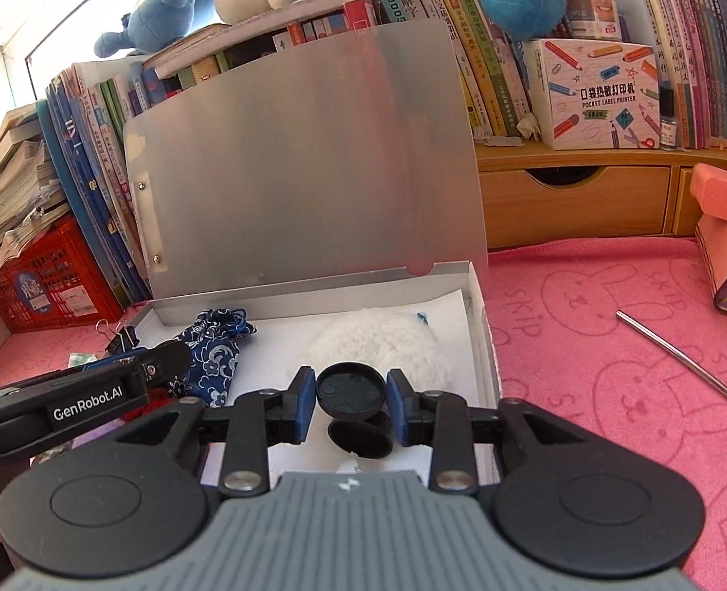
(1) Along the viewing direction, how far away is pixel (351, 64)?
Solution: ~230 millimeters
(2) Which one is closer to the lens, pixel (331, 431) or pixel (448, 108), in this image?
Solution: pixel (331, 431)
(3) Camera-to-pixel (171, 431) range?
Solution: ~69 millimeters
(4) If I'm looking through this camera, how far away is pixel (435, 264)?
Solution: ~254 millimeters
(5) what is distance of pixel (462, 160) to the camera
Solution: ~239 millimeters
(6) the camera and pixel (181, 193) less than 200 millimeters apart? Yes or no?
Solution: no
